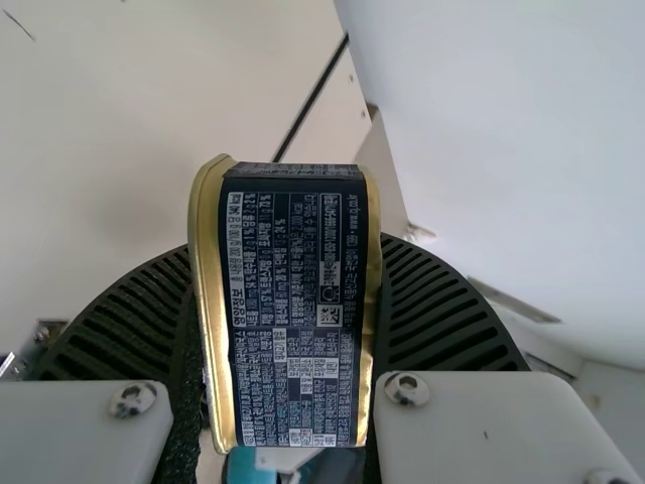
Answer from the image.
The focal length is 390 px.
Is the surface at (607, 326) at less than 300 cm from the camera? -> Yes
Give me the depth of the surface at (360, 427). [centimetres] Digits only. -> 11.5
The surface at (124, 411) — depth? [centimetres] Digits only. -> 6.3
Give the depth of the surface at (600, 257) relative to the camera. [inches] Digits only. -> 41.5
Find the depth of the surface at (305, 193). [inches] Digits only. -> 3.8
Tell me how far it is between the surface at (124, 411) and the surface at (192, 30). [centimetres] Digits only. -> 43.8
